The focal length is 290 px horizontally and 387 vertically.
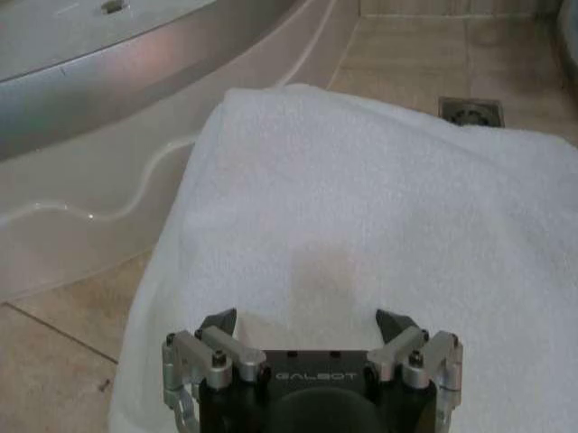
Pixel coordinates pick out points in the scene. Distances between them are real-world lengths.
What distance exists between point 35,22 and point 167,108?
0.506 m

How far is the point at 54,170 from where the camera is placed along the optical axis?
0.337m

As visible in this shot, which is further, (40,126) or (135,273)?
(135,273)

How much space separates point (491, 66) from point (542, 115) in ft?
0.455

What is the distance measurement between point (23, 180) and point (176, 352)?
1.034ft

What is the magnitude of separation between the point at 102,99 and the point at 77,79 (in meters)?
0.026

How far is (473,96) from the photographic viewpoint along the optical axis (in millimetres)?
545

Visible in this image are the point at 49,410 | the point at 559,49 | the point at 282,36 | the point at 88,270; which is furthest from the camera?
the point at 559,49

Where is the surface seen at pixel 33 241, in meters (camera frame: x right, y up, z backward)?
(-0.304, -0.021, -0.351)

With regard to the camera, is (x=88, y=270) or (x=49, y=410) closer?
(x=49, y=410)

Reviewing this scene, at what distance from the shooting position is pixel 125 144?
35.8 centimetres

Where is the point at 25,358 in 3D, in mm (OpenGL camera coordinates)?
(-303, -122, -339)

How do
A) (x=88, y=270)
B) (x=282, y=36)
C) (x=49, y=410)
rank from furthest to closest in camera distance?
(x=282, y=36) > (x=88, y=270) > (x=49, y=410)

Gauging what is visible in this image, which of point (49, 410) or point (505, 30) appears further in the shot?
point (505, 30)

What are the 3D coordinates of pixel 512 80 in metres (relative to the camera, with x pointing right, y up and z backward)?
(0.423, 0.195, -0.552)

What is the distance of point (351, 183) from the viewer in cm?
24.2

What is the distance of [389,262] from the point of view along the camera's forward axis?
0.726ft

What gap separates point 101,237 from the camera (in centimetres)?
37.6

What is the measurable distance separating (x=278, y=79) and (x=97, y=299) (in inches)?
13.94

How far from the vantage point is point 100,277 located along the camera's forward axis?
0.394m

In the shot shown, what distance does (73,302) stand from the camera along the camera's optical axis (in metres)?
0.375

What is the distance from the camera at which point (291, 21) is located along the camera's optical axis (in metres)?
0.488

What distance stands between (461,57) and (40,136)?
2.407 ft
